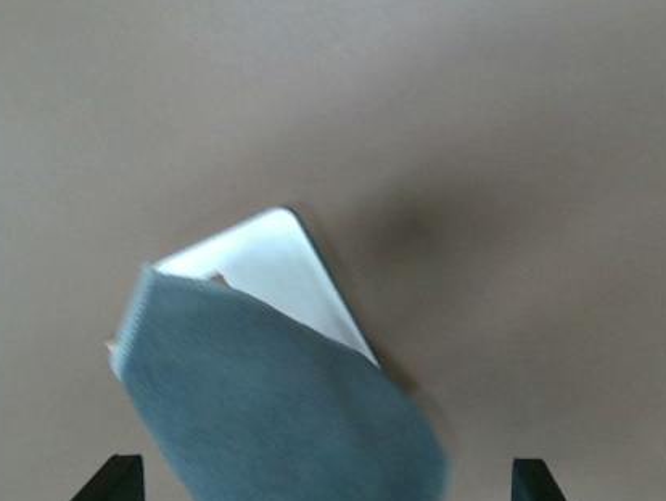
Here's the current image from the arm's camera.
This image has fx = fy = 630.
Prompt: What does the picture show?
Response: A blue-grey cloth partly covers a flat, pale object with rounded corners on a brownish surface, with two dark gripper tips at the bottom edge.

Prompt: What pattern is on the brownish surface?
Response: Plain, with no clear pattern

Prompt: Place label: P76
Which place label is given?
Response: P76

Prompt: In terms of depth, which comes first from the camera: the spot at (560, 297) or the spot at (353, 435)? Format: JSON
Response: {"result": "spot at (353, 435)"}

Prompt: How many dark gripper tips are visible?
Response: There are two dark gripper tips.

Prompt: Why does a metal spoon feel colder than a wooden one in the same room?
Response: Metal conducts heat away from your hand faster than wood does.

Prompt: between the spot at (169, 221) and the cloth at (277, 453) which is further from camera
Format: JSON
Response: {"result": "spot at (169, 221)"}

